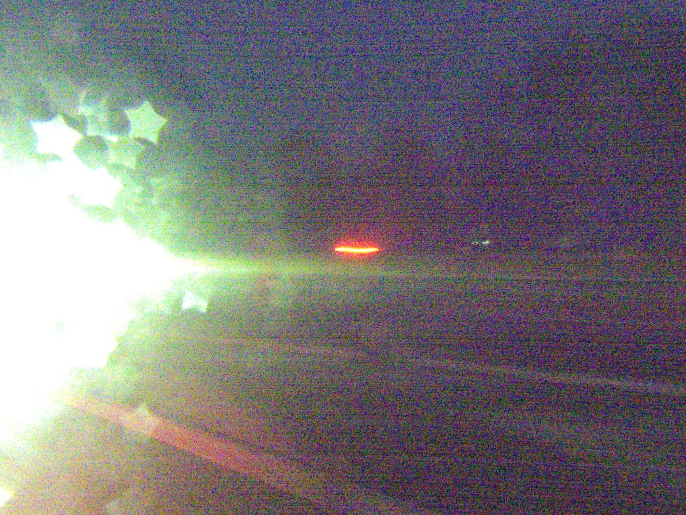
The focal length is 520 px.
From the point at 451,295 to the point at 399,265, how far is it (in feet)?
23.6

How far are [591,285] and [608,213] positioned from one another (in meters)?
41.6

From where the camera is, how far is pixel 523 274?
17.1m

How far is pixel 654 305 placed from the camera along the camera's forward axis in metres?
10.1

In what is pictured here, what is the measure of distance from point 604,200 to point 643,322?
154 feet

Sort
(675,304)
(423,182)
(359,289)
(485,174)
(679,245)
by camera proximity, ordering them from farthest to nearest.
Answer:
(423,182) → (485,174) → (679,245) → (359,289) → (675,304)

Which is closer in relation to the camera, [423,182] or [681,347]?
[681,347]

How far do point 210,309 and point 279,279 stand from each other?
6.77 m

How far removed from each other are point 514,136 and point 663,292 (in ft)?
138

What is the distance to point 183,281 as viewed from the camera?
17403 mm

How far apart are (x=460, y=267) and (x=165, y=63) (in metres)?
17.6

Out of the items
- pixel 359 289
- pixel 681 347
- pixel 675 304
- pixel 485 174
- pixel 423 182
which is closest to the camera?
pixel 681 347

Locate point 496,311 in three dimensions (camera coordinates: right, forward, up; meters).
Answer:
(2.75, 9.66, -0.94)

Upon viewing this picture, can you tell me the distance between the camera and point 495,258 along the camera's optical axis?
1777 cm

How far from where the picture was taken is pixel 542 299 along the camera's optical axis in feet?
35.5

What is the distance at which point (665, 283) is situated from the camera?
13738 millimetres

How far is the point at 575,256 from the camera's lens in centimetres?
1667

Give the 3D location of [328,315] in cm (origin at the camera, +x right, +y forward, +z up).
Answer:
(-27, 957, -103)

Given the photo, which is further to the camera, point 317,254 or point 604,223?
point 604,223

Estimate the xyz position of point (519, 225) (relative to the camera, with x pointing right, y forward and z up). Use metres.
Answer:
(16.84, 51.24, 3.01)

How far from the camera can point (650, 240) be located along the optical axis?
15890 mm

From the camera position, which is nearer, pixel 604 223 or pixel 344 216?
pixel 344 216

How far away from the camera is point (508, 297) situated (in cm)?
1140
